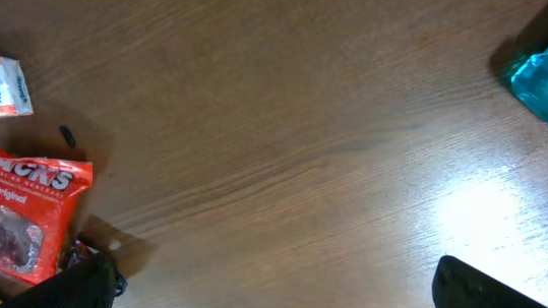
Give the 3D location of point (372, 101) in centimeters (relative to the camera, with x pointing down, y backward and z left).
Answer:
(-5.0, -30.9, -9.2)

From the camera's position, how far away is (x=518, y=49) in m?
0.293

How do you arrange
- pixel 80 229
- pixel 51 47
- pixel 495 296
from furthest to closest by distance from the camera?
pixel 80 229
pixel 51 47
pixel 495 296

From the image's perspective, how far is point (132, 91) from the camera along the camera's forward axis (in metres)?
0.319

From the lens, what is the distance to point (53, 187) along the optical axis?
1.035ft

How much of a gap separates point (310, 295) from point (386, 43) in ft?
0.882

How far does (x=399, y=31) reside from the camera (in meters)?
0.295

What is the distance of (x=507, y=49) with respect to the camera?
293 mm

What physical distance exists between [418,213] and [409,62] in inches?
5.87

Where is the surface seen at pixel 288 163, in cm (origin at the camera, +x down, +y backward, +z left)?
(0.9, -32.7, -1.4)

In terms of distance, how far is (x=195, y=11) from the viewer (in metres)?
0.300

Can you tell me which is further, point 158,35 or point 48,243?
point 48,243

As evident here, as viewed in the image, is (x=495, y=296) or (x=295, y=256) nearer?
(x=495, y=296)

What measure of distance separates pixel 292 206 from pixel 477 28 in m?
0.236

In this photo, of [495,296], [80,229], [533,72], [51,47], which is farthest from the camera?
[80,229]

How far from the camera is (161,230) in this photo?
35.0 centimetres

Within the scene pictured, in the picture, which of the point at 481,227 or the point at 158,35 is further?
the point at 481,227

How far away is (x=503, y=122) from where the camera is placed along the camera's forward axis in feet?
1.009

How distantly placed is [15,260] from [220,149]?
0.239m

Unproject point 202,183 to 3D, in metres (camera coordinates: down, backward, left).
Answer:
(0.030, -0.336, 0.072)

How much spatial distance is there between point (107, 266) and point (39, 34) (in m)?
0.319

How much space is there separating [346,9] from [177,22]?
154 mm

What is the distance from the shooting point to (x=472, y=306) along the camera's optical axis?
77 millimetres
